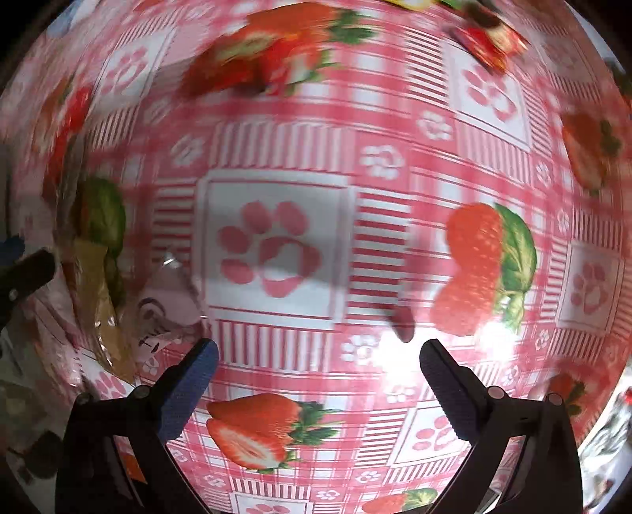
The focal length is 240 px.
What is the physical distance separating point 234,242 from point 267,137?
0.174 feet

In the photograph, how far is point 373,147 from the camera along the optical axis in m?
0.106

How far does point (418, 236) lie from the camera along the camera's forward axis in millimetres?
115

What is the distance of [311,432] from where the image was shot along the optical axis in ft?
0.444

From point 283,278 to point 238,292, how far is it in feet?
0.078

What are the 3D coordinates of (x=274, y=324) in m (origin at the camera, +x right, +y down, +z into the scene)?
(-0.022, 0.028, 0.119)

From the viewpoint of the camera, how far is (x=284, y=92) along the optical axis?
9.8 centimetres

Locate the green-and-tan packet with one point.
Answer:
(97, 286)

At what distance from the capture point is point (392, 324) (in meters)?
0.123

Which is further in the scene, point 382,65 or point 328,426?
point 328,426

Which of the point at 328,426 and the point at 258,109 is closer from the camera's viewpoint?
the point at 258,109

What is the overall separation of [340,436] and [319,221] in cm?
13.9

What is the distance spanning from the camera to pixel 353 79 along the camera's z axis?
0.098 meters

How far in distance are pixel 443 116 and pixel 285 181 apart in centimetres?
9.7

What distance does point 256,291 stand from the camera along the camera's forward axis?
0.380ft

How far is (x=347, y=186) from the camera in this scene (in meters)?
0.109

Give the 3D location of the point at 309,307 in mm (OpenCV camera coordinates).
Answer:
(-4, 18, 118)
